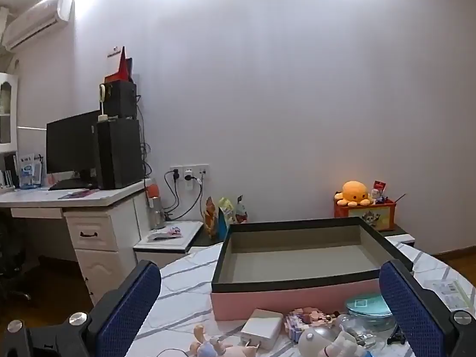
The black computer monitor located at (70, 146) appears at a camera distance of 1333 mm.
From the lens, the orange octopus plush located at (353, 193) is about 1352 mm away.
